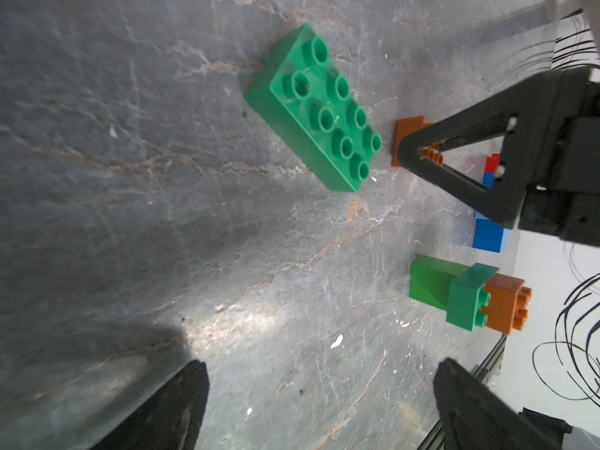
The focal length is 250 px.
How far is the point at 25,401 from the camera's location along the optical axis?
77 mm

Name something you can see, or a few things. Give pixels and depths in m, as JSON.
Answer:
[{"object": "green oblong brick", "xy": [312, 108], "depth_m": 0.101}]

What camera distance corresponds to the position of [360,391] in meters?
0.192

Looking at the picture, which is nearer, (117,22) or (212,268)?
(117,22)

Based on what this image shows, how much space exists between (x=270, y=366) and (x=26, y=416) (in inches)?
3.35

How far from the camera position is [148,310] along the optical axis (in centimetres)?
9.3

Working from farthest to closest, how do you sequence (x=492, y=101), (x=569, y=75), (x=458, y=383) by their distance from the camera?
(x=492, y=101) → (x=569, y=75) → (x=458, y=383)

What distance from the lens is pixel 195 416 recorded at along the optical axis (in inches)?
3.50

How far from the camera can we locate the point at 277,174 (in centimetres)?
11.9

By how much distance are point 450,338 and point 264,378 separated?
0.300 m

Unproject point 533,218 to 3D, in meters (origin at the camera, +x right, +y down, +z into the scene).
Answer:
(0.119, -0.003, 0.119)

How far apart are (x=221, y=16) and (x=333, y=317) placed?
0.150 m

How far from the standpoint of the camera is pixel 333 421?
0.174 meters

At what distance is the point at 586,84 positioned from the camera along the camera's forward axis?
0.322 feet

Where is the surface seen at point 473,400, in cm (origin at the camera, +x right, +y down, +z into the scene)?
(4.9, 4.7, 6.7)

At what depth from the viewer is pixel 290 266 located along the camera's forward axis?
13.1cm

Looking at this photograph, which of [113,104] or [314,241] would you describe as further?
[314,241]

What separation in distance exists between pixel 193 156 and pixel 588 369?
0.855 metres
